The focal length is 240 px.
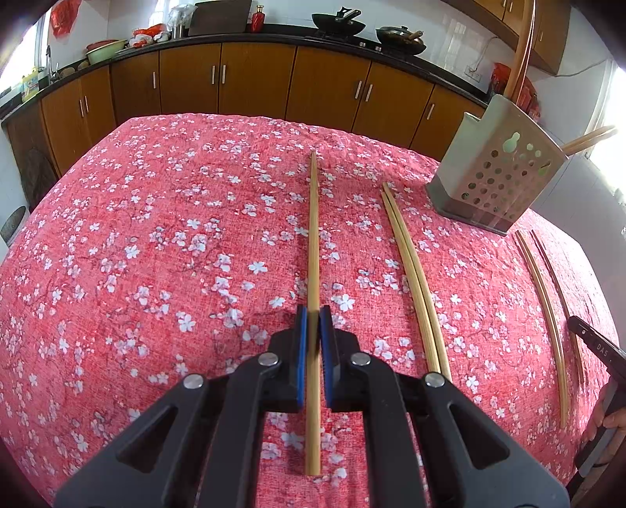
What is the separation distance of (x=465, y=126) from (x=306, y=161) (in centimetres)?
17.5

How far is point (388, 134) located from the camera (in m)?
1.25

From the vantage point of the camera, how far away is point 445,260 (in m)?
0.19

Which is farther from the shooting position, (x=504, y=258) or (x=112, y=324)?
(x=504, y=258)

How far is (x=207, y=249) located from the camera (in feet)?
0.49

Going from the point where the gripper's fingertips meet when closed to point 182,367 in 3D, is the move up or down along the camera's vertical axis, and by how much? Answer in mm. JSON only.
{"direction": "down", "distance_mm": 23}

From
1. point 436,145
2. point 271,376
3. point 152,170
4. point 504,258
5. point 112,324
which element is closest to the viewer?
point 271,376

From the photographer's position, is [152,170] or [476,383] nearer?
[476,383]

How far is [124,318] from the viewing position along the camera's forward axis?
10.5 centimetres

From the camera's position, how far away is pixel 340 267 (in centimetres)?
16.1

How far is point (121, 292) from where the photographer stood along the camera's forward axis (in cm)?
11.4

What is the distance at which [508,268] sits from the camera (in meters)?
0.20

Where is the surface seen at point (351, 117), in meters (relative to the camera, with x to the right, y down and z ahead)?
(0.220, -0.774, 1.176)

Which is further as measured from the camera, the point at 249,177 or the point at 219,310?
the point at 249,177

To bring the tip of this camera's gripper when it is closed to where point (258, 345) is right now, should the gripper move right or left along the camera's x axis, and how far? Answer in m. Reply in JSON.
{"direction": "left", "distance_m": 0.028}

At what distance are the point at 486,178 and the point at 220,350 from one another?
270 millimetres

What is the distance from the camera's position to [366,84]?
1014 mm

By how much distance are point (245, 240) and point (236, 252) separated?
0.01 meters

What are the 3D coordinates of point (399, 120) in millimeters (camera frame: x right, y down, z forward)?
(507, -779, 1172)

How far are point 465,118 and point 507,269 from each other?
169mm

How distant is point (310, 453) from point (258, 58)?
4.525 ft

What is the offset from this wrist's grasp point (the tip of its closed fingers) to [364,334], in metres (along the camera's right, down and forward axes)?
(0.031, 0.011, 0.003)

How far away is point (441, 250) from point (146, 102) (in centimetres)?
163.7

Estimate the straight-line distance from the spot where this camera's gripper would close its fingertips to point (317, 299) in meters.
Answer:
0.01

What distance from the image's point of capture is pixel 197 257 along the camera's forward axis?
0.468 feet

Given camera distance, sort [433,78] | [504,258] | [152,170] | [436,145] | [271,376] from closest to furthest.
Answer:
[271,376] < [152,170] < [504,258] < [433,78] < [436,145]

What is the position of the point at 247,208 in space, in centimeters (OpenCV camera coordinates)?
(-5.0, -3.6, 17.9)
